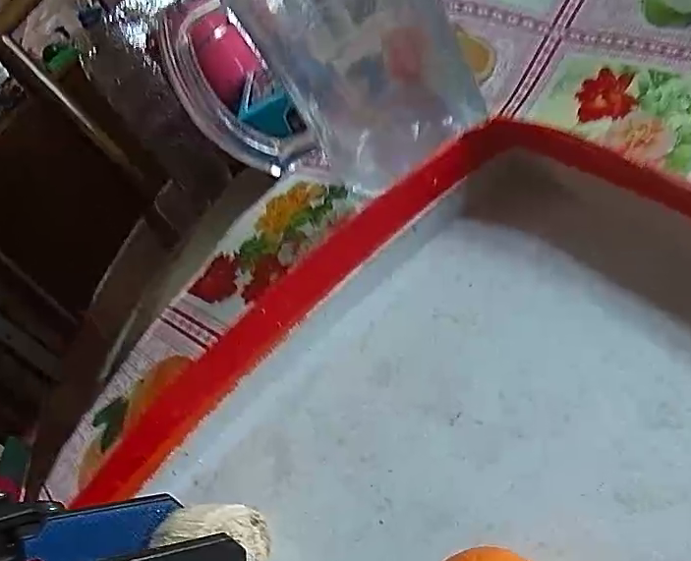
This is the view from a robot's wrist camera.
Query: Report the depth value at the spot at (x=684, y=448). A rough figure will do.
Result: 15 cm.
Query: Please tell me whether the spot at (x=41, y=363) or the spot at (x=542, y=156) is farther from the camera.
Result: The spot at (x=41, y=363).
Query: So how far away from us is the spot at (x=405, y=146) in this picture? A rough figure will do.
Result: 26 cm.
Query: Give an estimate of the distance between the spot at (x=684, y=448) and the spot at (x=405, y=146). A rough figure will do.
Result: 17 cm.
Query: Which would the camera see as farther away: the spot at (x=228, y=426) or the spot at (x=88, y=57)?
Result: The spot at (x=88, y=57).
Query: What's the camera's distance to the spot at (x=521, y=223)? A rough figure will do.
Result: 24 cm.
